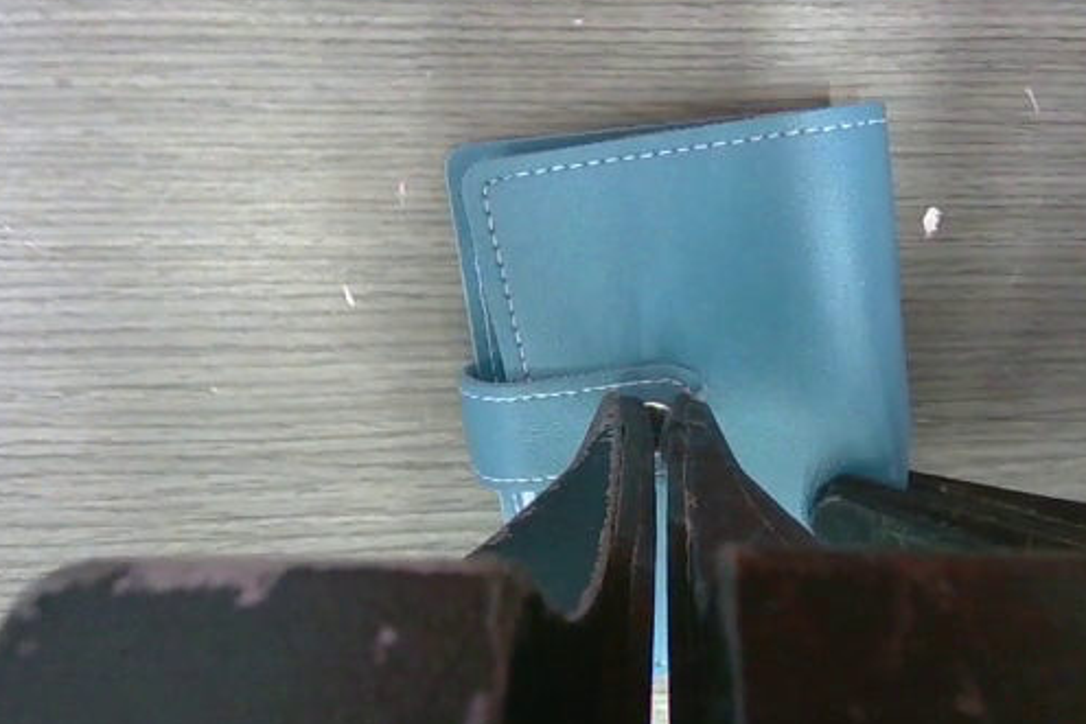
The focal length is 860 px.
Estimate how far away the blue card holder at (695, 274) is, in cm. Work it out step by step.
Physical size: about 7.6 cm
Opposite edges: (472, 337), (900, 306)
Size in the image = sqrt((900 - 472)^2 + (337 - 306)^2) = 429 px
Distance from the camera = focal length * physical size / size in the image = 860 * 7.6 / 429 = 15.2 cm
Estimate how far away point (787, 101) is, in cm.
16.1
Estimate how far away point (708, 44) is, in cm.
15.7
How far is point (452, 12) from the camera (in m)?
0.152
